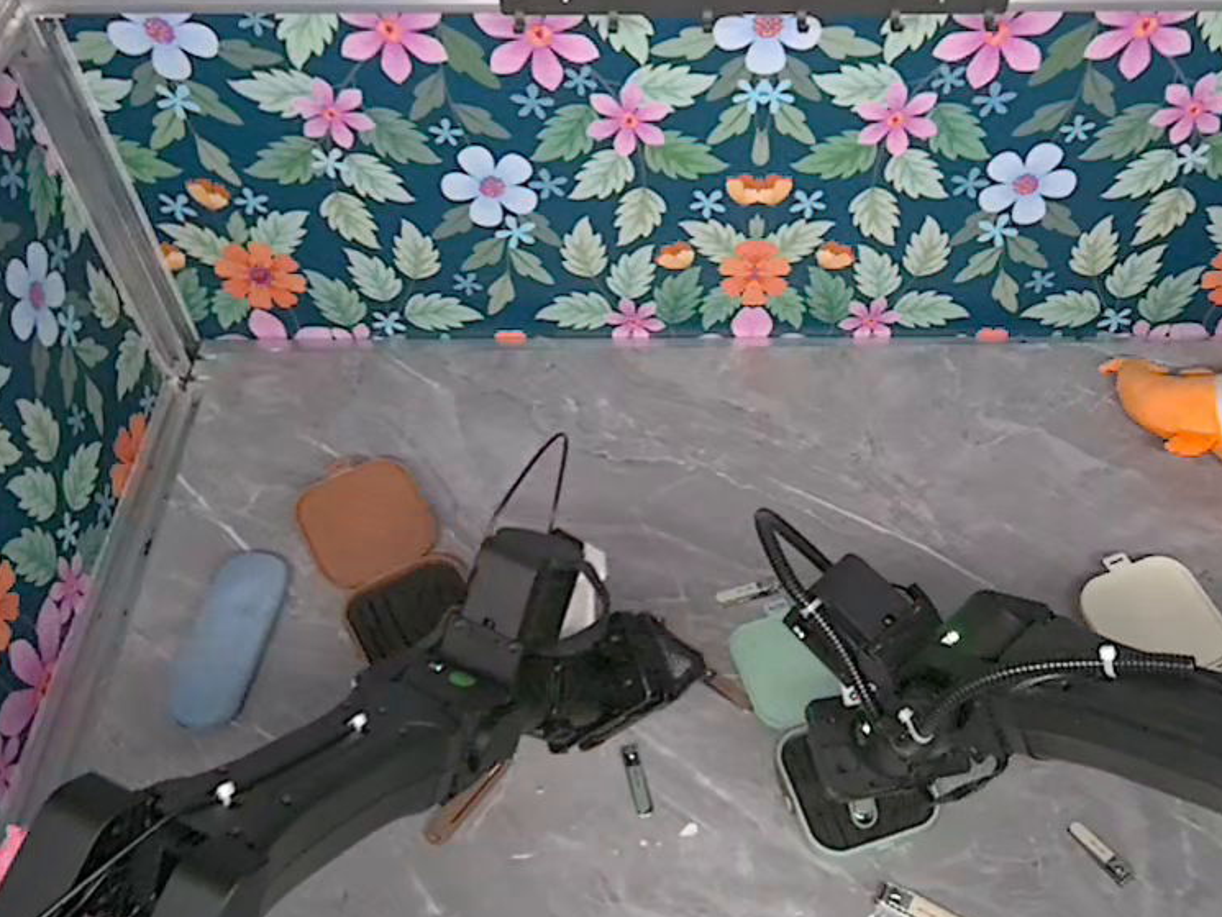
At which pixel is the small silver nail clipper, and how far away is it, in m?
(1103, 852), 0.892 m
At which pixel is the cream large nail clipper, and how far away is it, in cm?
(901, 903), 86.7 cm
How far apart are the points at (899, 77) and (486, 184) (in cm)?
38.6
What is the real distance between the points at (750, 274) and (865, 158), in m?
0.17
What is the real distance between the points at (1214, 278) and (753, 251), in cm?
46.7
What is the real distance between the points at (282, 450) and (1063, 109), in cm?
78.7
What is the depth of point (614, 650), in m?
0.81
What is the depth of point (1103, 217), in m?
1.15
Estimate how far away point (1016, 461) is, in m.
1.14
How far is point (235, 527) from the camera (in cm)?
109.1
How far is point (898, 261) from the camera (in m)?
1.19
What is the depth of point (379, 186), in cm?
111.6
